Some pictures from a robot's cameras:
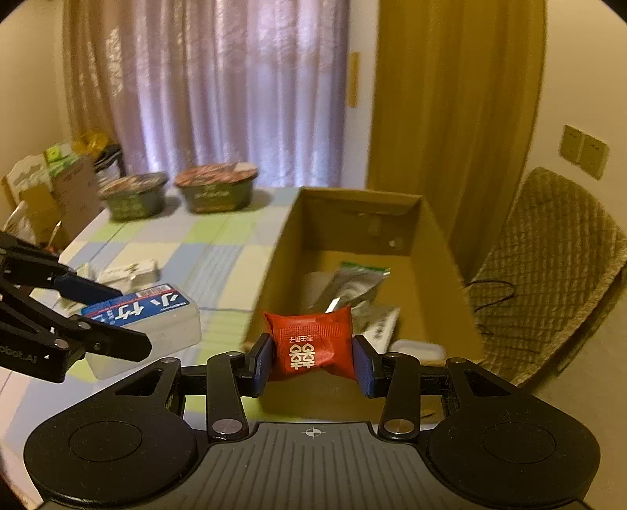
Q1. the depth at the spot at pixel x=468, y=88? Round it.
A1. 57 centimetres

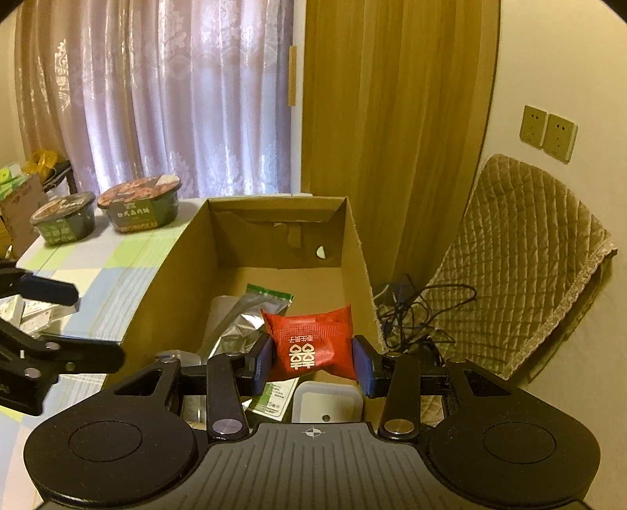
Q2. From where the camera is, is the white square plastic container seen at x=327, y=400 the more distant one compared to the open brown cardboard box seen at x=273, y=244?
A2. nope

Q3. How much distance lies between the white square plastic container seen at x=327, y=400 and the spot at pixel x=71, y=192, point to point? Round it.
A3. 187 centimetres

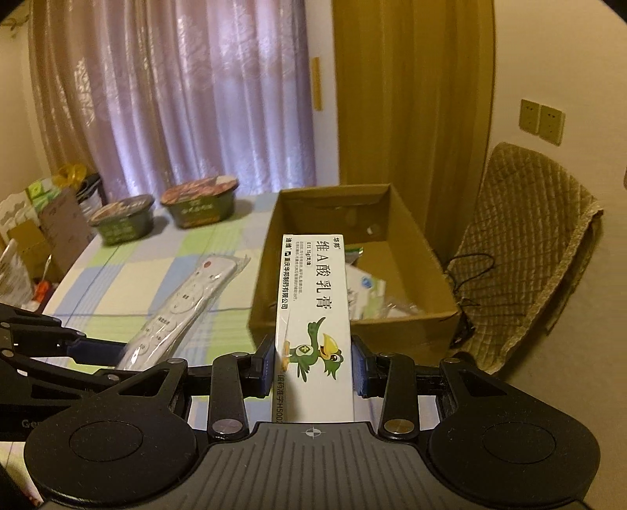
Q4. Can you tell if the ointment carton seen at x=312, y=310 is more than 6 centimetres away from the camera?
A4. yep

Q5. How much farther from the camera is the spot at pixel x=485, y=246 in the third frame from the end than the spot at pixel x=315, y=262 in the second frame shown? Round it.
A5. 41 centimetres

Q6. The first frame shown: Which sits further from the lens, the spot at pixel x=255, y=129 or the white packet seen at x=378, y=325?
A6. the spot at pixel x=255, y=129

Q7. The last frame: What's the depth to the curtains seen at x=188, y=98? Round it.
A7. 129 centimetres

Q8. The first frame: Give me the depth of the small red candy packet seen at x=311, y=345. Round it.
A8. 14 centimetres

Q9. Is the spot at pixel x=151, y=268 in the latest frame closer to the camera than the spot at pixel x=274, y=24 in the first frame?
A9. yep

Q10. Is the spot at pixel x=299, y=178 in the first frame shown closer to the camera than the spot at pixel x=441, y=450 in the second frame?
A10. nope

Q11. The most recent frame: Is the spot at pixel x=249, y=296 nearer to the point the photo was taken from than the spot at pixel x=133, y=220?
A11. yep

